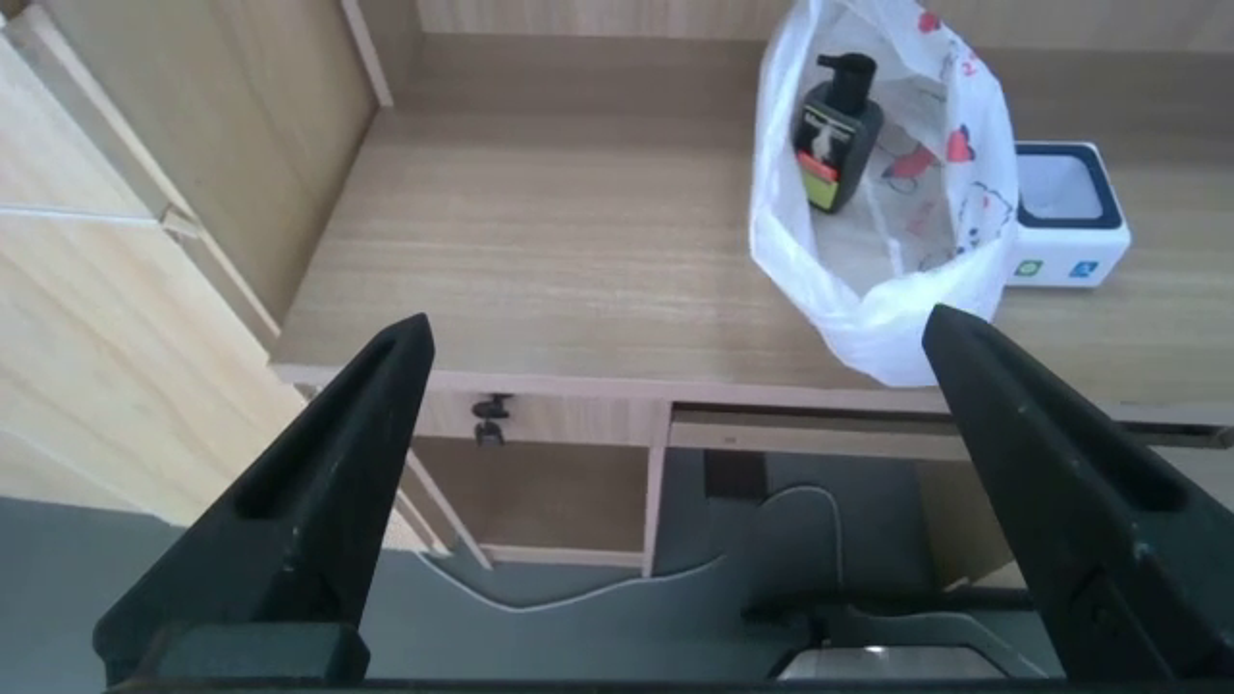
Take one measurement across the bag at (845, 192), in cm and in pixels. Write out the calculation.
Real span ≈ 18.6 cm
Opposite edges: (752, 192), (1017, 192)
Apparent span = 1017 − 752 = 265 px
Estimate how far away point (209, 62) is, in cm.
45.4
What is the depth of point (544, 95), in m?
0.69
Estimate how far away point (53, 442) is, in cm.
82.8
